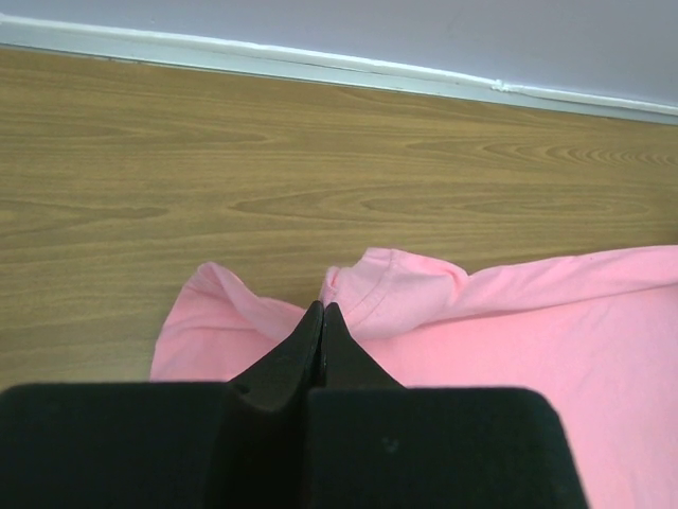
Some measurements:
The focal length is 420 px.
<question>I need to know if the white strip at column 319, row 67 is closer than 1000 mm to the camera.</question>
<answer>Yes.</answer>
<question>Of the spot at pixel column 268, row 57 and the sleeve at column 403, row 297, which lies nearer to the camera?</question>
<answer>sleeve at column 403, row 297</answer>
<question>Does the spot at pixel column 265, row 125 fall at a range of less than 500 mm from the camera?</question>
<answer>Yes.</answer>
